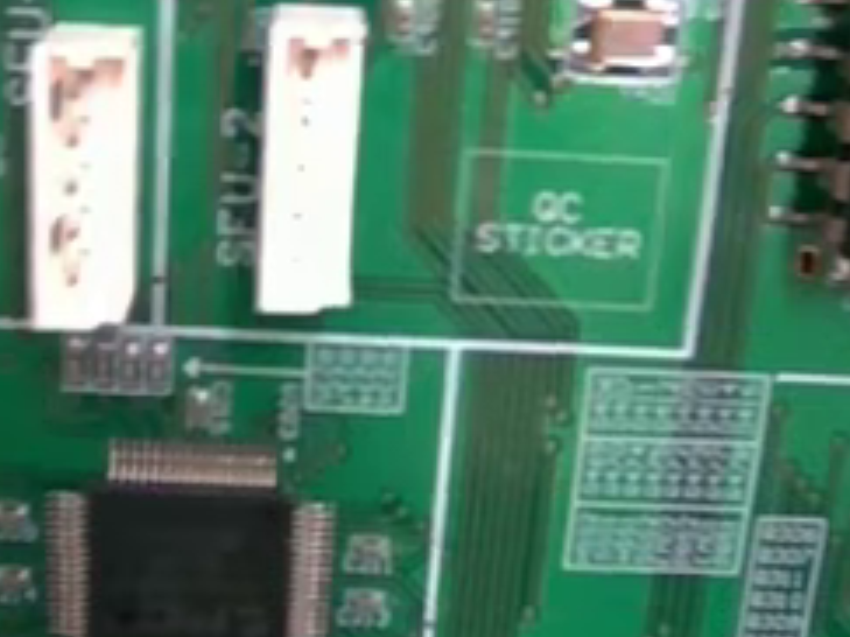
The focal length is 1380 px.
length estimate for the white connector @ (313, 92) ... 13 millimetres.
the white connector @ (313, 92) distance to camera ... 58 millimetres.
